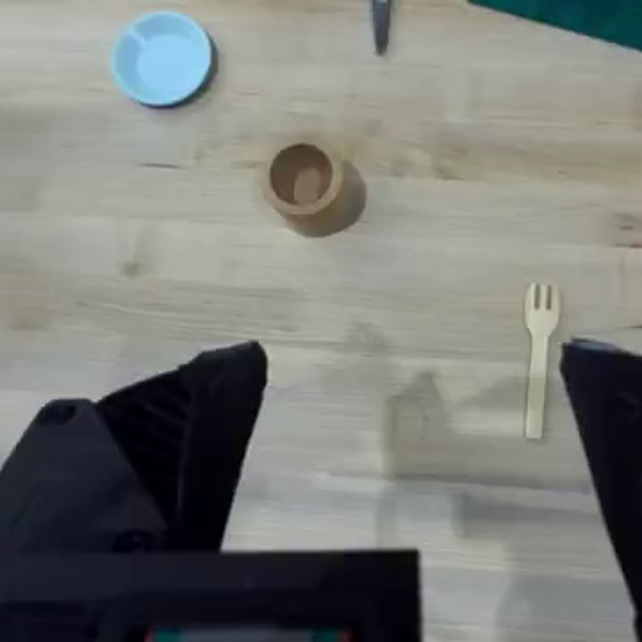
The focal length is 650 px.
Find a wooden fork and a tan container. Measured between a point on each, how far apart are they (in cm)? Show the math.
Wooden fork: pixel (539, 361), depth ≈ 47.3 cm
Tan container: pixel (305, 184), depth ≈ 47.3 cm
Offset in the image plane ≈ 21.2 cm
Depth offset = 47.3 - 47.3 = 0.0 cm
Straight-line distance = √(offset in the image plane² + depth offset²) = √(21.2² + 0.0²) = 21.2 cm
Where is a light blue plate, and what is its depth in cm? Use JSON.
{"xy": [163, 57], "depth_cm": 52.1}
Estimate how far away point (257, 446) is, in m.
0.48
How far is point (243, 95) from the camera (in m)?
0.52
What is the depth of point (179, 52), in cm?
52.0
